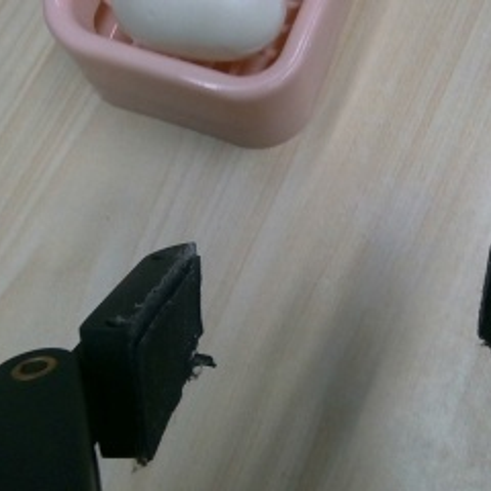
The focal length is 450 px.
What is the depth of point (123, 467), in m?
0.142
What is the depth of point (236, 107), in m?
0.132
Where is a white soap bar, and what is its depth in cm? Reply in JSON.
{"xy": [195, 29], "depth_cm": 12.3}
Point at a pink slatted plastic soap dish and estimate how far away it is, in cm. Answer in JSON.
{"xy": [244, 101], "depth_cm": 12.9}
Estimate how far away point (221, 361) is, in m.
0.147
